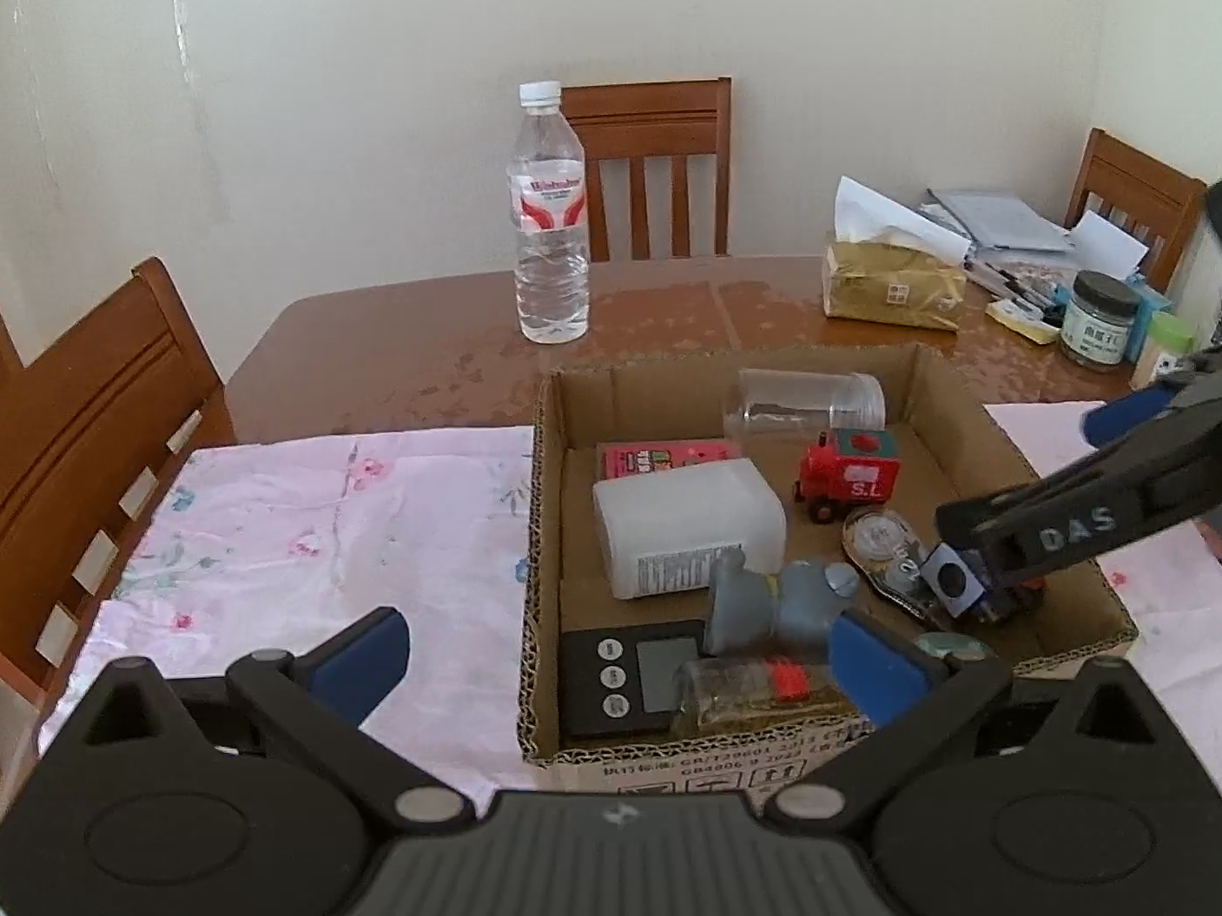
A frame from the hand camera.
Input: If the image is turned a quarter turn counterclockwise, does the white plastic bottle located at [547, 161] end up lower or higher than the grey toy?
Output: lower
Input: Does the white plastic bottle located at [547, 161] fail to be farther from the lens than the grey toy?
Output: no
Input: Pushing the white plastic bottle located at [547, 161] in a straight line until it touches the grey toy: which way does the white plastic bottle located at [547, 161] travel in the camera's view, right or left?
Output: right
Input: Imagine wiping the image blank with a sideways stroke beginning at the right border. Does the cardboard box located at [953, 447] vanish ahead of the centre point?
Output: yes
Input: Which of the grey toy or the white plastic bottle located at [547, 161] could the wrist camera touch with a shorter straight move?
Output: the grey toy
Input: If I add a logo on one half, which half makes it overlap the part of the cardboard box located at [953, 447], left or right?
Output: right
